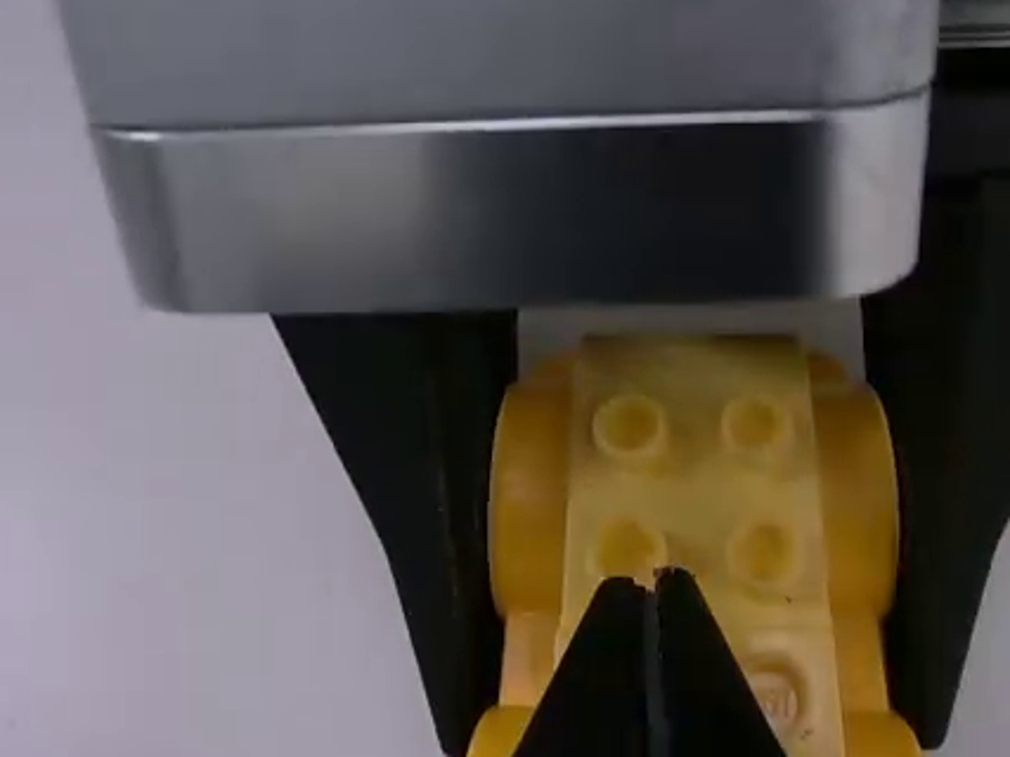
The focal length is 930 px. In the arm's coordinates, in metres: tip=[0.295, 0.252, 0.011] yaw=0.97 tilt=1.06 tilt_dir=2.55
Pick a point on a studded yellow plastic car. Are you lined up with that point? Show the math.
Studded yellow plastic car: pixel (691, 500)
Where the gripper would land if it went straight down: (652, 719)
Offset right in the picture ≈ 0.005 m
Offset up in the picture ≈ 0.014 m
Picture right, in the arm's axes = (cos(yaw), sin(yaw)) = (cos(0.97), sin(0.97)) = (0.565, 0.825)
Picture up, in the arm's axes = (-sin(yaw), cos(yaw)) = (-0.825, 0.565)
Move = offset right × picture right + offset up × picture up = 0.005 × (0.565, 0.825) + 0.014 × (-0.825, 0.565) = (-0.009, 0.012) m
New position = tip + move = (0.295, 0.252) + (-0.009, 0.012) = (0.286, 0.264) m
Distance to move = √((-0.009)² + 0.012²) = 0.015 m
Lined up (within 0.02 m)? 0.015 < 0.02, so yes
